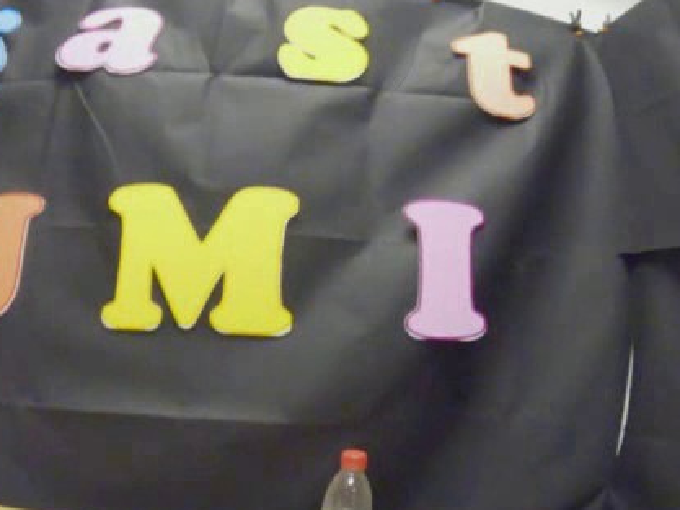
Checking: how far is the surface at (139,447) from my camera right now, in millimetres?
849 millimetres.
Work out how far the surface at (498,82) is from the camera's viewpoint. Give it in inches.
45.2 inches.
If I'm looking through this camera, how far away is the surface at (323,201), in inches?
40.6 inches.
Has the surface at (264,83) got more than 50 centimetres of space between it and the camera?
Yes.
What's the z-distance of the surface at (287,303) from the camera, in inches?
38.2 inches.
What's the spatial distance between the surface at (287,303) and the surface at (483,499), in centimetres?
59.3 centimetres.
